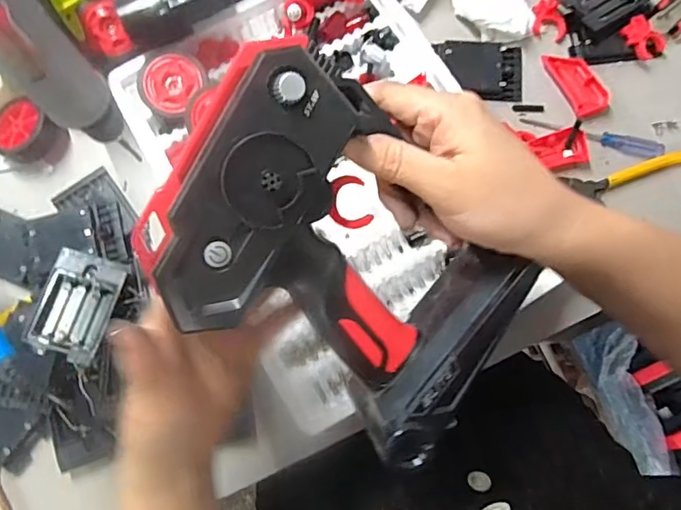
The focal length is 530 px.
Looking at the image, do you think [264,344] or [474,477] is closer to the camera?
[264,344]

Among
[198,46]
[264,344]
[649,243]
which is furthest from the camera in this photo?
[198,46]

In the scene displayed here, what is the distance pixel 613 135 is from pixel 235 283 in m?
0.382

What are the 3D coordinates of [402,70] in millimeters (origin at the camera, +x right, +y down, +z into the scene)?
(54, -159, 458)

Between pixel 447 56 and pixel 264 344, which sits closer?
pixel 264 344

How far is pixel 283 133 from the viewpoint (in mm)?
242

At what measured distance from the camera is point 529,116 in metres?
0.479

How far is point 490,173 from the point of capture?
246 mm

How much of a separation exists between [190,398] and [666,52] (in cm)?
50.7

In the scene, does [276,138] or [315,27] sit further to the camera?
[315,27]

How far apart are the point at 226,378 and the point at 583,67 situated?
411mm

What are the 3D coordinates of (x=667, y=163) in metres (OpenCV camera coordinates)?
(0.287, -0.080, 0.464)

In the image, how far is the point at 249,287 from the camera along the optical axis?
252 mm

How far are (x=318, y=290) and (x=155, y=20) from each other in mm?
287

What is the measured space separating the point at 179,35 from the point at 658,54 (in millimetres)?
428

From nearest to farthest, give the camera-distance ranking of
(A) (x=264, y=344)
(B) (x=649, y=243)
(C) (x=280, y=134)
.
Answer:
(C) (x=280, y=134)
(B) (x=649, y=243)
(A) (x=264, y=344)

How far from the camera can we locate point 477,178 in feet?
0.797

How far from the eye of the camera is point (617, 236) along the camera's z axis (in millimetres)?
260

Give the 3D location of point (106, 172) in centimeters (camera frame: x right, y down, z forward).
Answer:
(-21.0, -7.4, 47.6)

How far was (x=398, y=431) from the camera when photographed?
282mm

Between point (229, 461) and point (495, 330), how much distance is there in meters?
0.244

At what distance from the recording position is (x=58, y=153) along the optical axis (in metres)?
0.477

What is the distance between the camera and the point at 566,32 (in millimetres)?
493
